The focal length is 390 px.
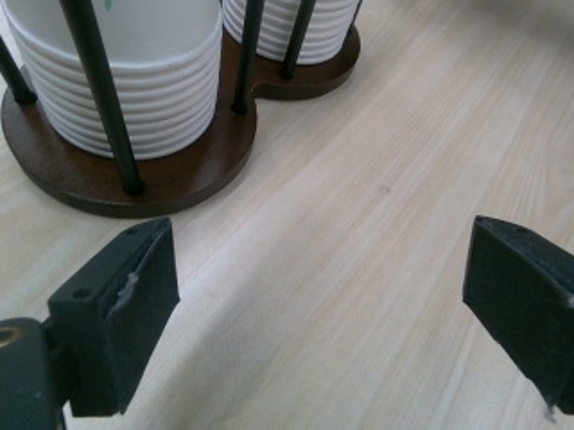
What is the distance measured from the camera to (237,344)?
14.2 cm

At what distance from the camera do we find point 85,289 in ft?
0.214

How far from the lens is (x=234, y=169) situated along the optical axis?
0.172 meters

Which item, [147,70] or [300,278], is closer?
[147,70]

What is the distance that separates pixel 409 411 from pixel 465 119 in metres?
0.178

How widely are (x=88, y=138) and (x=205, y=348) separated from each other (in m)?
0.092

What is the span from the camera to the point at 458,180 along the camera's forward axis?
0.700ft

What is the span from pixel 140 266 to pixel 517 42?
1.153 feet

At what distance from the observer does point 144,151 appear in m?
0.156

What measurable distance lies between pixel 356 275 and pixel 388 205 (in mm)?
44

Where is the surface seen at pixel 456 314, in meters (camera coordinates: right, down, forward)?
(0.074, 0.043, 0.170)

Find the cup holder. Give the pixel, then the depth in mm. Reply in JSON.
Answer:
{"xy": [119, 185], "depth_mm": 153}

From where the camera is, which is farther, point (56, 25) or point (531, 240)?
point (56, 25)

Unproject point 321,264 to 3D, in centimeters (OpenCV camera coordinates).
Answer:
(1.5, 2.1, 16.7)

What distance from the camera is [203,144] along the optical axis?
0.172 m

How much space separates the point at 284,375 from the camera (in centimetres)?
14.0

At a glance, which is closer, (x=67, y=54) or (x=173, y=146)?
(x=67, y=54)

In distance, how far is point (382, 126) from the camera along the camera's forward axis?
22.2 cm
